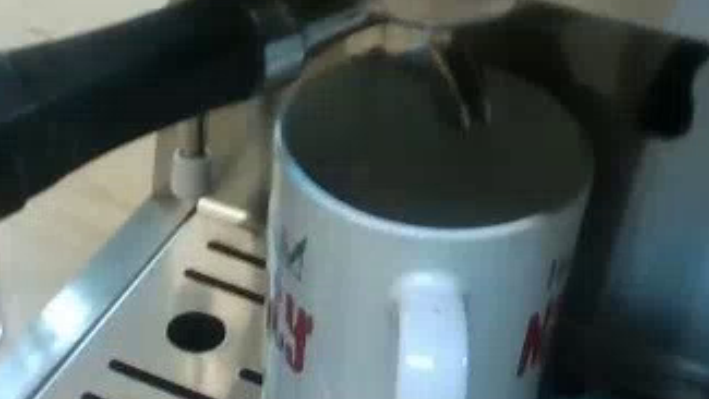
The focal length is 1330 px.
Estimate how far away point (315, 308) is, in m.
0.336
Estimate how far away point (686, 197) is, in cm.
36.9
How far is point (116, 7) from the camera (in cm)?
66.8
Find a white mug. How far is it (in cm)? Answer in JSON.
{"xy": [422, 230], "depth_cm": 30.9}
